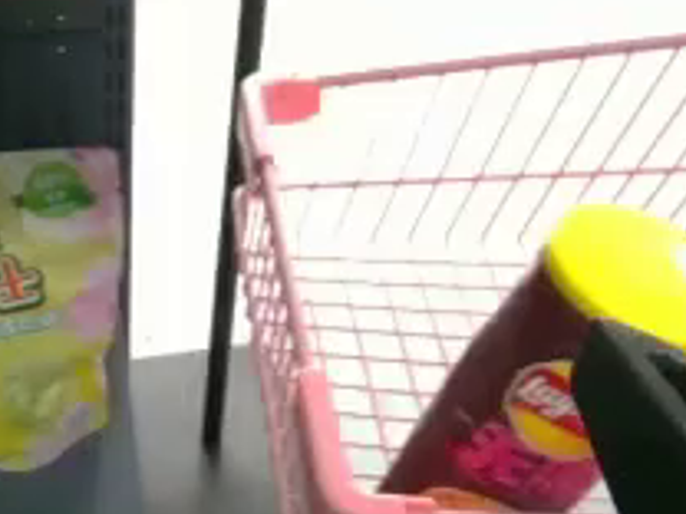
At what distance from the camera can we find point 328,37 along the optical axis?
2.23 metres

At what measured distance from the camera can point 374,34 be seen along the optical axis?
89.20 inches

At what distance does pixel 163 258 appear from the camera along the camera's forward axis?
1.56m

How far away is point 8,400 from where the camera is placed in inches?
23.85

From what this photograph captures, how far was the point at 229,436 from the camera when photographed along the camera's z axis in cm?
131.2

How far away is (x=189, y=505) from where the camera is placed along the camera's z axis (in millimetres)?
1227

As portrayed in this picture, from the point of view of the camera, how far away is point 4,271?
22.52 inches

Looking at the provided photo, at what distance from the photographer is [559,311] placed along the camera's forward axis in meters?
0.39

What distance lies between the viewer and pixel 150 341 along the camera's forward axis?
143.4 cm
